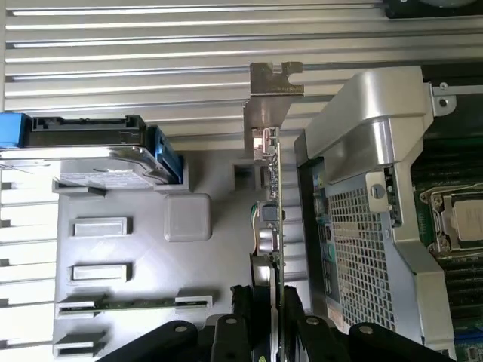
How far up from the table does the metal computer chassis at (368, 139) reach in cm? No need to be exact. 17
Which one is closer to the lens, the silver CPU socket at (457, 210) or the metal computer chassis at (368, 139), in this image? metal computer chassis
